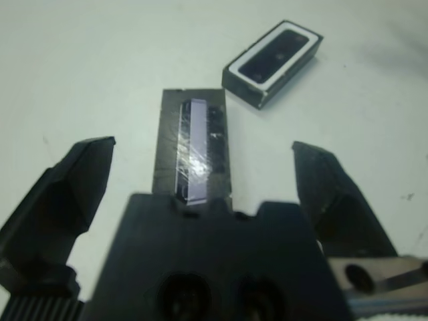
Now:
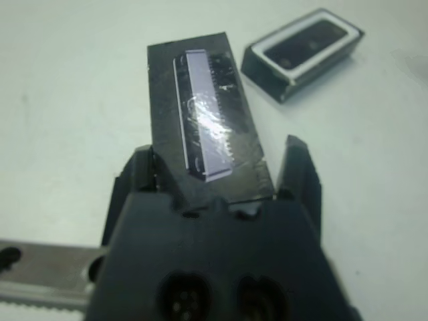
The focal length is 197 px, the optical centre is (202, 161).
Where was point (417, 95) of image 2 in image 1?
[375, 83]
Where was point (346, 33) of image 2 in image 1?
[307, 40]
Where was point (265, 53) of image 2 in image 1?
[239, 70]
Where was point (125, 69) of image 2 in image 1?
[124, 99]
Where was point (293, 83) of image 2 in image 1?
[266, 94]
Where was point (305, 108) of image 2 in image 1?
[280, 111]
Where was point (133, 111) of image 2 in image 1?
[139, 135]
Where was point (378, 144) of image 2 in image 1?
[342, 133]
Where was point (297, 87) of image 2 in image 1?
[270, 95]
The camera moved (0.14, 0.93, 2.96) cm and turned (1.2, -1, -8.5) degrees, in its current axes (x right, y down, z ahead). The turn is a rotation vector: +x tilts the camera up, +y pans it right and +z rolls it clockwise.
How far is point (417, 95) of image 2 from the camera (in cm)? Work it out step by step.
In image 1: (375, 83)
Lens distortion: too large to triangulate
Depth by eye ≈ 16.1 cm
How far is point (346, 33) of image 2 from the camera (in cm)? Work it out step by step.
In image 1: (307, 40)
Lens distortion: small
With the camera's turn undone = (307, 40) rotated by (-1.2, 1, 8.5) degrees = (327, 61)
Parallax in y = 61 − 33 = 28 px
Pixels from centre = 61 − 161 = -100 px
Depth = (focal length × move down − pixels from centre × move ahead) / parallax = (197 × 0.93 − (-100) × 2.96) / 28 = (183.21 − (-296)) / 28 = 479.21 / 28 = 17.1 cm
